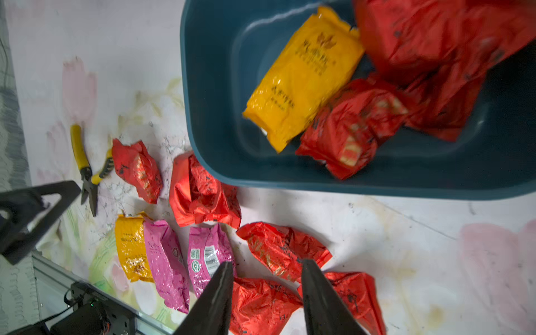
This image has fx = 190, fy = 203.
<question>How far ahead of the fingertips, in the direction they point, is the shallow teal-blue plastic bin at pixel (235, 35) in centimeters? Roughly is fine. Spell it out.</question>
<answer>Eighteen centimetres.</answer>
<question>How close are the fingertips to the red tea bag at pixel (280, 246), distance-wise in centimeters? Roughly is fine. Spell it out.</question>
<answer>Ten centimetres.</answer>
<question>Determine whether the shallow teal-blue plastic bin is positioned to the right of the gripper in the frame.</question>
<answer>No.</answer>
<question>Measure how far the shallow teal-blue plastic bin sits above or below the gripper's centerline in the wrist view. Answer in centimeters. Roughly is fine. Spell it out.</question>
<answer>Up by eleven centimetres.</answer>
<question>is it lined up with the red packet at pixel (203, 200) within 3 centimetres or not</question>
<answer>No.</answer>
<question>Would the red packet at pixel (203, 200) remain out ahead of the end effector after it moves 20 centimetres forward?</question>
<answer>No.</answer>
